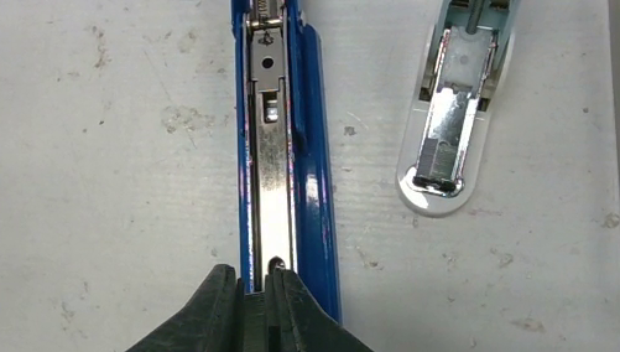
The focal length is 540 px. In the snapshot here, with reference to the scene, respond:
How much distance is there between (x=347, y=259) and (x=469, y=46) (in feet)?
0.275

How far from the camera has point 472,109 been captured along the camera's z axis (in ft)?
0.602

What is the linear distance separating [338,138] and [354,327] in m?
0.071

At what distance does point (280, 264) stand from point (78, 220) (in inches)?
3.82

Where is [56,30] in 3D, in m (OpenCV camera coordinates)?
(-0.111, -0.063, 0.230)

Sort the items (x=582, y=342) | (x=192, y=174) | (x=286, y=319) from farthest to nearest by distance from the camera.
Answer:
(x=192, y=174), (x=582, y=342), (x=286, y=319)

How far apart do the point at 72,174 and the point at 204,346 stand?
15.9 centimetres

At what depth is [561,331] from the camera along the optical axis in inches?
7.34

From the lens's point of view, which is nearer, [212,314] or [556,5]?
[212,314]

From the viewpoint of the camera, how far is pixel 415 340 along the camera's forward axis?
19.2 cm

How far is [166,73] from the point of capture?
220 mm

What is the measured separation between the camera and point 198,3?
223mm

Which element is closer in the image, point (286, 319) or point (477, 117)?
point (286, 319)

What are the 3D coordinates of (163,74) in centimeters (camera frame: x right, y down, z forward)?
(-6.0, -4.1, 22.0)

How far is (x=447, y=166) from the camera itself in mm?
184

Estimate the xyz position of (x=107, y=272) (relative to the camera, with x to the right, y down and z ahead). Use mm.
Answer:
(-82, 39, 210)

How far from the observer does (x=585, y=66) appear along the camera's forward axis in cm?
20.0

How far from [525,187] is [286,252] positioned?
0.088 metres

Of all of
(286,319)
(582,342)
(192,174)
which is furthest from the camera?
(192,174)

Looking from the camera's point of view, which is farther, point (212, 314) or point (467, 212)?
point (467, 212)

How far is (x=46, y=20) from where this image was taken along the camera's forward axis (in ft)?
0.757

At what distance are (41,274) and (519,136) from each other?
19.4 centimetres

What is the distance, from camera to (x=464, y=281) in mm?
193
